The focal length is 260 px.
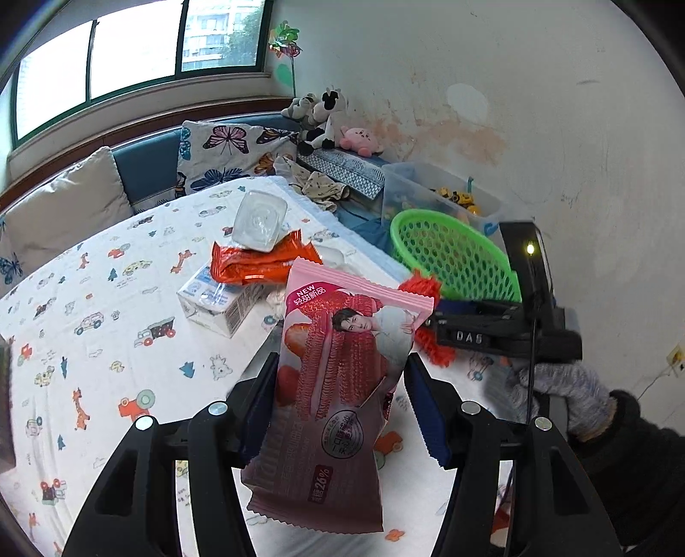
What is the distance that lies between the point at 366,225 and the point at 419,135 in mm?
507

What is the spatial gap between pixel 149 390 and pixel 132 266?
0.215 metres

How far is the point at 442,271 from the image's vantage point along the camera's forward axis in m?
0.575

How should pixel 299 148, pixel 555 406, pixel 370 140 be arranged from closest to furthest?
pixel 555 406
pixel 370 140
pixel 299 148

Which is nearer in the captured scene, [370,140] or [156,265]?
[156,265]

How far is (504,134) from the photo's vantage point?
0.728 m

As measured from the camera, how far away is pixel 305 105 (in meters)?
1.158

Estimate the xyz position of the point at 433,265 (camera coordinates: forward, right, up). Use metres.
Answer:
(0.575, 0.208, 0.059)

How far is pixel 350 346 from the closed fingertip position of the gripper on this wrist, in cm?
3.2

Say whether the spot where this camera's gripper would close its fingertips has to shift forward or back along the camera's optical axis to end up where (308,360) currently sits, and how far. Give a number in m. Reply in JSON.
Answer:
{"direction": "back", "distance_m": 0.032}

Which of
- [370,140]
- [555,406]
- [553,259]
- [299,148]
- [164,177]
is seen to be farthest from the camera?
[299,148]

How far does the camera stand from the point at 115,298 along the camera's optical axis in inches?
10.09

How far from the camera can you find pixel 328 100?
1.074 metres

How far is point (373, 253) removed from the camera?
38.8 centimetres

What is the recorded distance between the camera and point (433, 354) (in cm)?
25.0

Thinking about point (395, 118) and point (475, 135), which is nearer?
point (475, 135)

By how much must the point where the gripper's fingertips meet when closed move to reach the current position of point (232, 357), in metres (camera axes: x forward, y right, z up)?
(0.108, -0.107, -0.029)

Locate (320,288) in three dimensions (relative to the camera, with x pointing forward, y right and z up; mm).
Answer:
(109, -9, 1)

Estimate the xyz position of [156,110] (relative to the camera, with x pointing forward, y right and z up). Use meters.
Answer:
(1.078, -1.206, 1.178)

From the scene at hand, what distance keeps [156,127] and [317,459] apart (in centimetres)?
159.6

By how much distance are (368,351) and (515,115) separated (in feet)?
3.537

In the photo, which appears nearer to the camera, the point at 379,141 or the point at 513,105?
the point at 513,105

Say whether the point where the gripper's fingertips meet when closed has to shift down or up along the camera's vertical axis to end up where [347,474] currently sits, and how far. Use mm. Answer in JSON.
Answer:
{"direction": "down", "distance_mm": 37}

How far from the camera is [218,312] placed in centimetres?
22.8

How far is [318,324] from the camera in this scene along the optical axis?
0.338 ft

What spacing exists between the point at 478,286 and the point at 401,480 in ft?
1.489

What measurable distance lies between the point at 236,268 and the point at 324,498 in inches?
7.88
